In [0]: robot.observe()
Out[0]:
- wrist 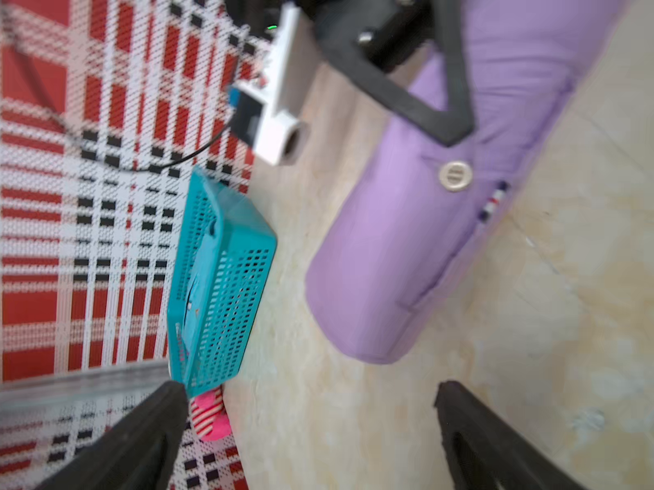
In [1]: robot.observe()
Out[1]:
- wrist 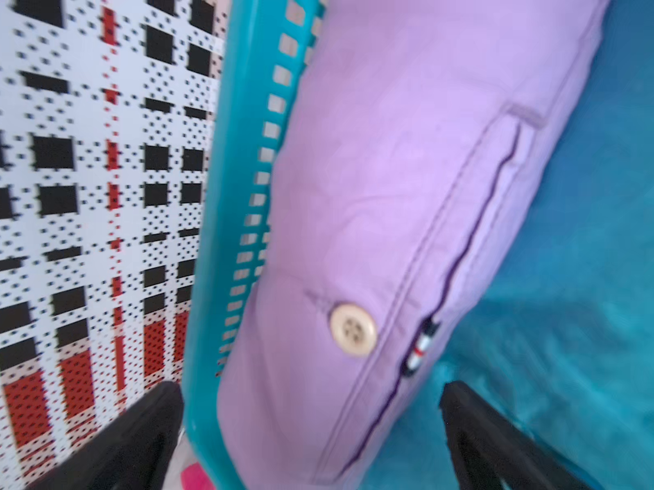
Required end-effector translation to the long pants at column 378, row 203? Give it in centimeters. 2.1 centimeters right, then 6.0 centimeters up, then 1.6 centimeters forward.
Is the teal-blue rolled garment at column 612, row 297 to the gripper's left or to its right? Right.
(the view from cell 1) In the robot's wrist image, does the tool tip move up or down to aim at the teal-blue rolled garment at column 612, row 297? Up.
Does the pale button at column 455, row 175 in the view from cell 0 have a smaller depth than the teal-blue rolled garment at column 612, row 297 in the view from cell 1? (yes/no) No.
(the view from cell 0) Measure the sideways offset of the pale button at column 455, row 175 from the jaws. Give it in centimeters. 7.6 centimeters right.
